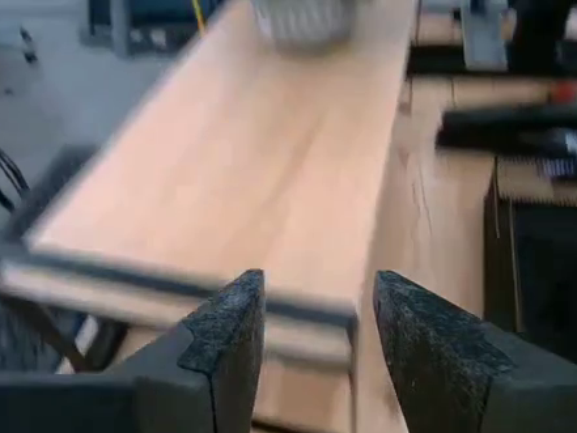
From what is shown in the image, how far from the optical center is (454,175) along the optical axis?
44.7 cm

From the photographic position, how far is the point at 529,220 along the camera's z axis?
1.179 feet

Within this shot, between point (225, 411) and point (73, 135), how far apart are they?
2.122 m

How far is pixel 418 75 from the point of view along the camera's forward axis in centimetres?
58.2

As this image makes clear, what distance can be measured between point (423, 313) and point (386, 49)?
0.317 metres

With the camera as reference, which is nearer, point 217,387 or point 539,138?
point 217,387

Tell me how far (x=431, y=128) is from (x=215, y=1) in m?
0.825

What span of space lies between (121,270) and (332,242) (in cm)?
10.7

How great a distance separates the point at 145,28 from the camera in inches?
51.74

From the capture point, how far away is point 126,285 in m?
0.208

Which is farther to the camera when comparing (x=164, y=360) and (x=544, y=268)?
(x=544, y=268)

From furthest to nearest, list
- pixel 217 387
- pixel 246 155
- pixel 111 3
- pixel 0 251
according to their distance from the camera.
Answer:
pixel 111 3 > pixel 246 155 > pixel 0 251 > pixel 217 387

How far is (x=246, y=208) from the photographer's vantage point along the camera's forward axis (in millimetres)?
244

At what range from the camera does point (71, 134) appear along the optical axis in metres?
1.923

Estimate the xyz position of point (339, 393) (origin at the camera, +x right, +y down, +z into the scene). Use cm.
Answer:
(3.7, 13.0, 31.0)

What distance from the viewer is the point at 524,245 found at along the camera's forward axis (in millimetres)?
346

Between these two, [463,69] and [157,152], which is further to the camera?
[463,69]

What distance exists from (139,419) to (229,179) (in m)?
0.231

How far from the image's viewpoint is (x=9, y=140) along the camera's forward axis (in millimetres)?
1948

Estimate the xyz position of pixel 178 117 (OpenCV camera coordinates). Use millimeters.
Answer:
(-82, -75, 317)

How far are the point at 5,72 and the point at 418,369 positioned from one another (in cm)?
303.0

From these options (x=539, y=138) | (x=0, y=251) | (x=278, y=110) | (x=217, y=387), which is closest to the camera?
(x=217, y=387)

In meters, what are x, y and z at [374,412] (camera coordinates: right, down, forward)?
(0.061, 0.139, 0.299)
